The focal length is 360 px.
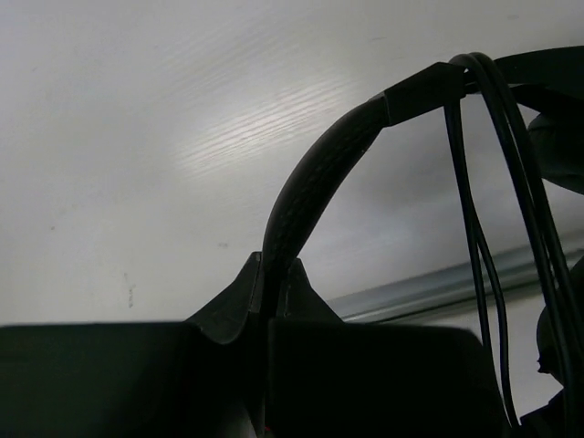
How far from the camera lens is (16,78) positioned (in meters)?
0.331

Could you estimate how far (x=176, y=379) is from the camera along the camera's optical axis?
0.127 feet

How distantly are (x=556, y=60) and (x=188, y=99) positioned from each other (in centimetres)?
26.7

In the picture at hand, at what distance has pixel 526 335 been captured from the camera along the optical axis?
0.303 m

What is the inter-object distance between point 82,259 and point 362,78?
0.331 metres

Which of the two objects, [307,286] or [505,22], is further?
[505,22]

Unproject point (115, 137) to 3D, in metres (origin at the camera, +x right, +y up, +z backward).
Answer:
(-0.163, 0.079, -0.329)

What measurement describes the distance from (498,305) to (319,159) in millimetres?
265

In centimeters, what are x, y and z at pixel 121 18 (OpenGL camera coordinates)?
(-14.3, 17.1, -29.7)

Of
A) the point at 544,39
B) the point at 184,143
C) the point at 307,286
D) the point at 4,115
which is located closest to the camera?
the point at 307,286

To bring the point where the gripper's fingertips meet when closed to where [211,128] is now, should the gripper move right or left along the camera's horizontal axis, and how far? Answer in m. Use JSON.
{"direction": "left", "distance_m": 0.064}

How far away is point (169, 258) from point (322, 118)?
0.201 metres

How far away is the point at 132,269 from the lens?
369 mm

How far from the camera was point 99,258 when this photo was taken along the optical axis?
37.3cm

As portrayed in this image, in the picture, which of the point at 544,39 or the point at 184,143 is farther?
the point at 184,143

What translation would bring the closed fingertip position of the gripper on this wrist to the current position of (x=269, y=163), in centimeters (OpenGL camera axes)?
(-1.3, 6.7, -16.0)

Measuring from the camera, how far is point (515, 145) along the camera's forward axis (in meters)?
0.107

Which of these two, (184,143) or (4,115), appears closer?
(184,143)

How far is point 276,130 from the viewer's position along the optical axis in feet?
0.985

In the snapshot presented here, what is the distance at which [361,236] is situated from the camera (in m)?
0.313

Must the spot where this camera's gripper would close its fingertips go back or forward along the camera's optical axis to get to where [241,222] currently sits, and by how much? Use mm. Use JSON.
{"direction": "forward", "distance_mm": 181}

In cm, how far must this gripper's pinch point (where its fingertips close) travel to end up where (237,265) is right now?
20.2

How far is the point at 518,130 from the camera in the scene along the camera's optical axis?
0.348 feet

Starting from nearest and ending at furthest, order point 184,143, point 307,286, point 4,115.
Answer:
point 307,286 < point 184,143 < point 4,115

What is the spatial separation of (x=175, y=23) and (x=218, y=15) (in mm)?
38

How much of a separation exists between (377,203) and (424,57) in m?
0.116

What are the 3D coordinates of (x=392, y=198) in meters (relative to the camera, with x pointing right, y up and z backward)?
(0.084, 0.020, -0.298)
